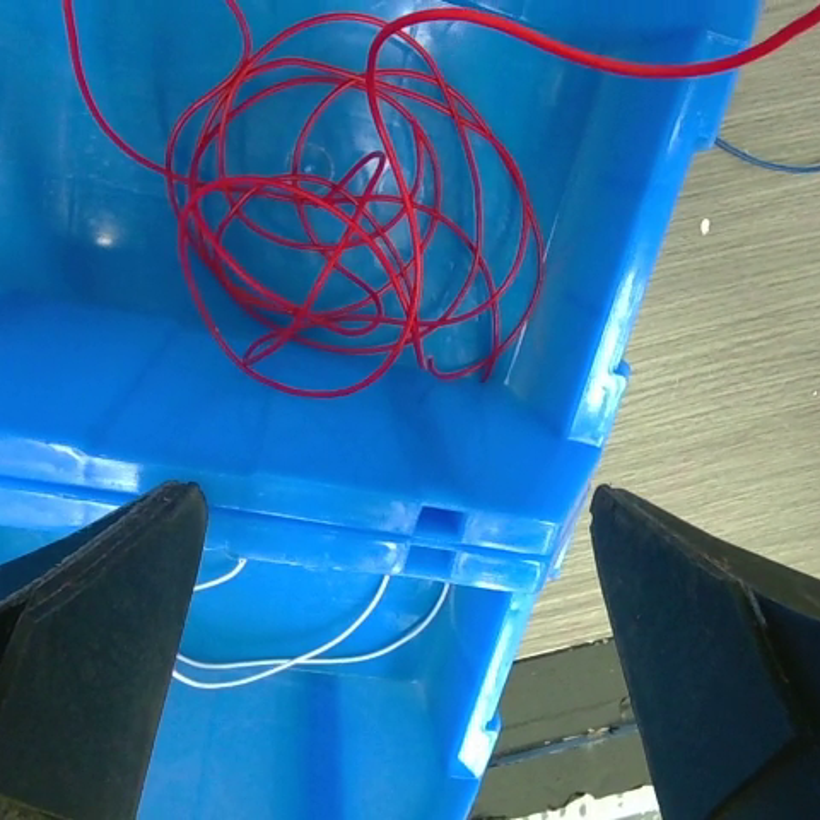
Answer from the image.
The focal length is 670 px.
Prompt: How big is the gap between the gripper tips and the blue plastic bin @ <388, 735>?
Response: 18cm.

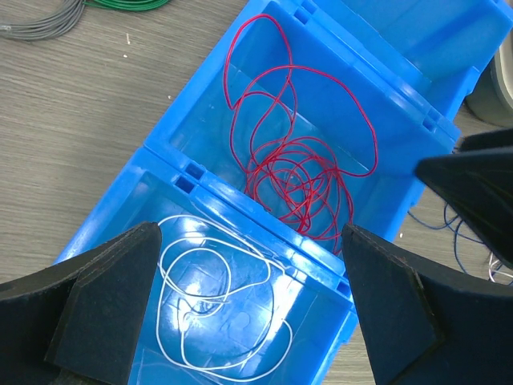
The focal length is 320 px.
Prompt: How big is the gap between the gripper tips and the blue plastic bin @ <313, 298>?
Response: 22cm.

